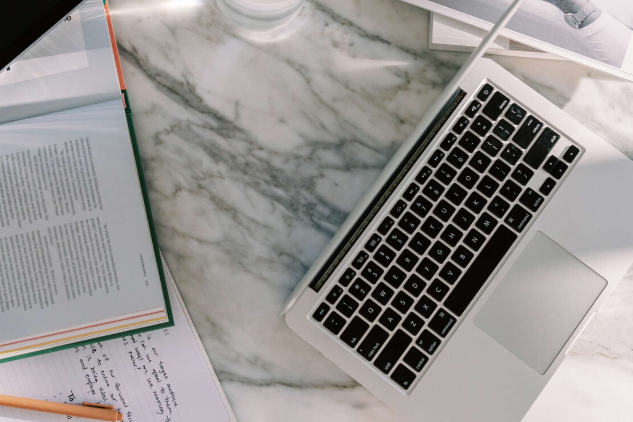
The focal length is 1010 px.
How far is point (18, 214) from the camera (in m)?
0.920
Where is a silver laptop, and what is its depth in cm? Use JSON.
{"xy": [477, 260], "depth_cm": 91.4}
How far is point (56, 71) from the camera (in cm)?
95.5
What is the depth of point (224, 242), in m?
0.937
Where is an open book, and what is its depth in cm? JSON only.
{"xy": [6, 195], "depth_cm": 92.4}
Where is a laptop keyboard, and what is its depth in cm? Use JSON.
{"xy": [441, 231], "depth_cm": 91.9}
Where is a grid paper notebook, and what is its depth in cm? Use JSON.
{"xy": [18, 379], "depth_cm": 90.4}
